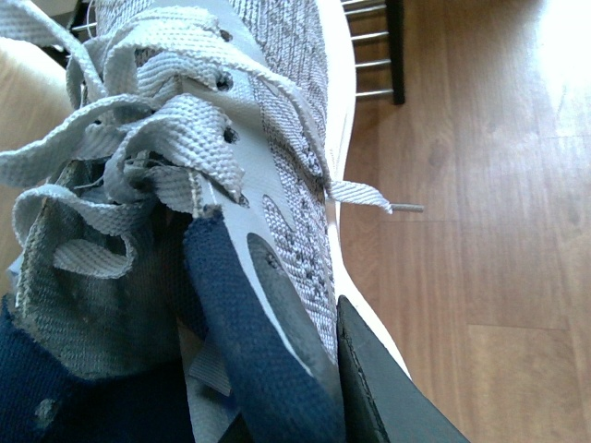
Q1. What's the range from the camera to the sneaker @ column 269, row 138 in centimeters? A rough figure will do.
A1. 9

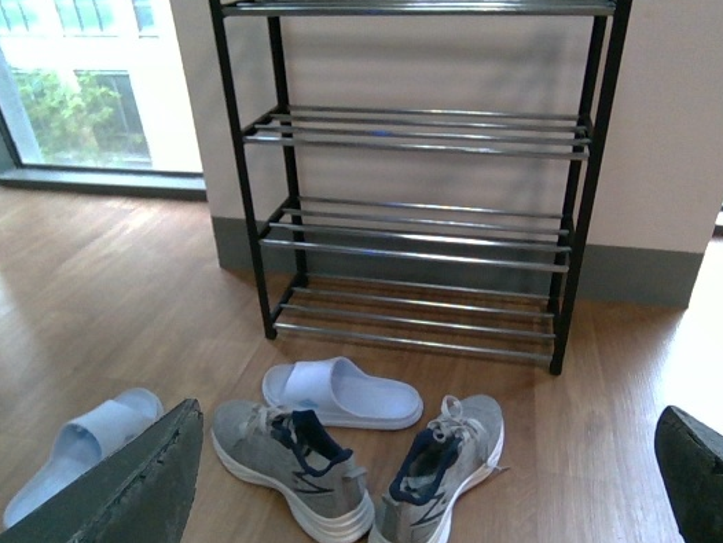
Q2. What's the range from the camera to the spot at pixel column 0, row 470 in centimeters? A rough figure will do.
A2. 77

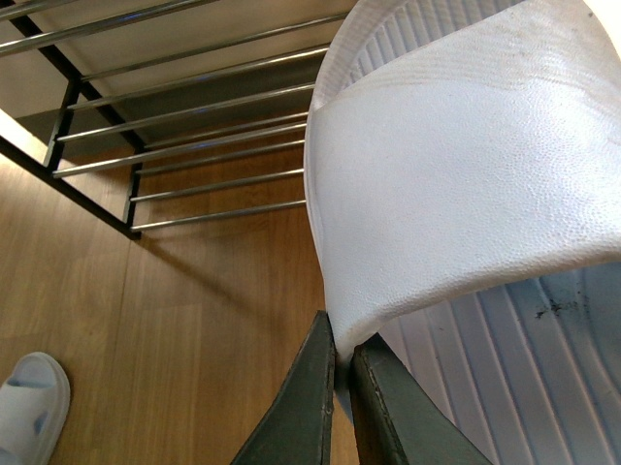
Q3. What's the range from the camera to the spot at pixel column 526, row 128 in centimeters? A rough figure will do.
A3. 7

